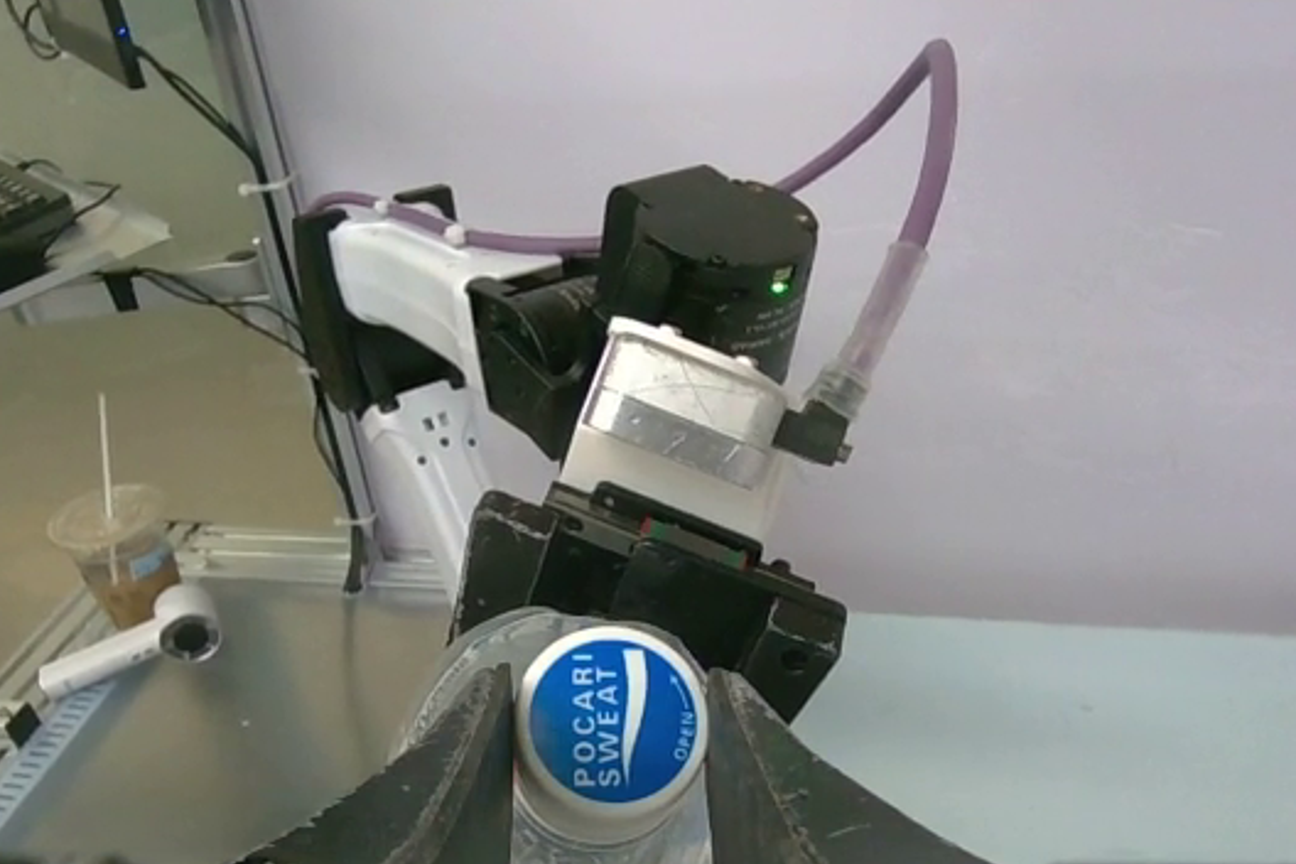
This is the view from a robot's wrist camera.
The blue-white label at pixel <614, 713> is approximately 2.5 centimetres in width.
